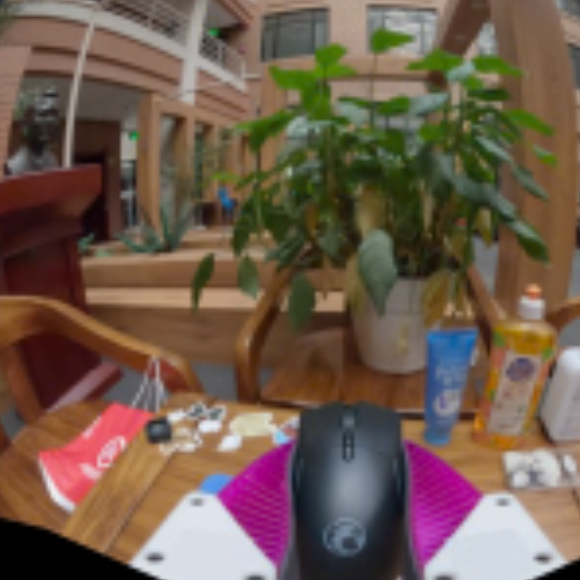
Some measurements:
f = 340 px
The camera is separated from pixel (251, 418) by 48.0 cm.
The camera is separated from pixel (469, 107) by 68.2 cm.
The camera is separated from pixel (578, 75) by 412.7 cm.
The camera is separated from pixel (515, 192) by 122.2 cm.
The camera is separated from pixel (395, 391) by 75.6 cm.
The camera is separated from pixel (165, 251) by 278.9 cm.
